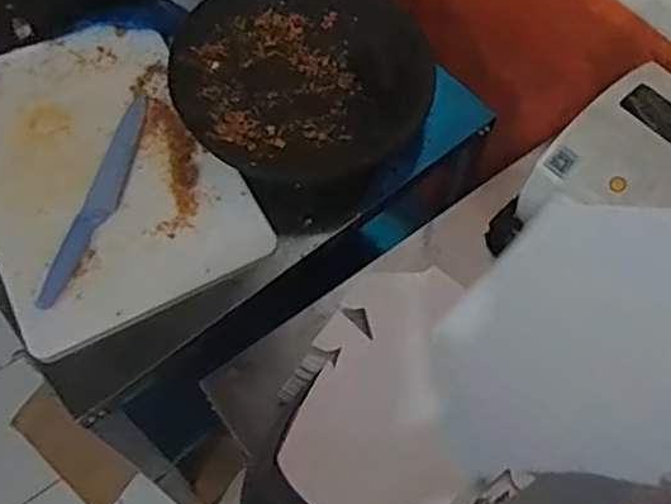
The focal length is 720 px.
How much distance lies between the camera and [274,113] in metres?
0.930

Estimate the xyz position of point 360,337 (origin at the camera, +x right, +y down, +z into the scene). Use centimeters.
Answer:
(2.8, 9.4, 80.2)

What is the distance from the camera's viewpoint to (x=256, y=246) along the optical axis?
2.905 feet

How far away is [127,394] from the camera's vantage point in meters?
0.820

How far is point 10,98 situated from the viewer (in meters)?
0.955

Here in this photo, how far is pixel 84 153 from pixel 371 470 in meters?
0.531

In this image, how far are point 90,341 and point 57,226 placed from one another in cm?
14.8

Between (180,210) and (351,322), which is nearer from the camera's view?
(351,322)

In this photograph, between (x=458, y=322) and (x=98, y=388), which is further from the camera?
(x=98, y=388)

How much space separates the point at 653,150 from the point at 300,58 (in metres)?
0.472

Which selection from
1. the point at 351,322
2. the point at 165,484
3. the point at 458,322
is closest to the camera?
the point at 458,322

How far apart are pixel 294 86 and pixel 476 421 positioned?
55.7 centimetres

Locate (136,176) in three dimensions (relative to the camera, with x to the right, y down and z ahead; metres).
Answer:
(-0.250, -0.095, 0.913)

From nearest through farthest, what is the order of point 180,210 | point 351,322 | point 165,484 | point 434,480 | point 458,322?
point 458,322 → point 434,480 → point 351,322 → point 180,210 → point 165,484

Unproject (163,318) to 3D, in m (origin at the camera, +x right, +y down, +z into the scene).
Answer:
(-0.197, 0.076, 0.846)

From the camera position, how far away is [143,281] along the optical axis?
2.801 feet

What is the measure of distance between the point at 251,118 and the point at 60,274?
29.4 centimetres

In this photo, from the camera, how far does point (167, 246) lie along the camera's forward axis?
2.872 ft

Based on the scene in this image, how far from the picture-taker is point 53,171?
0.911 metres

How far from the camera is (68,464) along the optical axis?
1279 mm

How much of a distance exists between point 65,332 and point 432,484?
429 millimetres

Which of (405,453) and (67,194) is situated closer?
(405,453)

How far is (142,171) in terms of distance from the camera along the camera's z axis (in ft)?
3.016
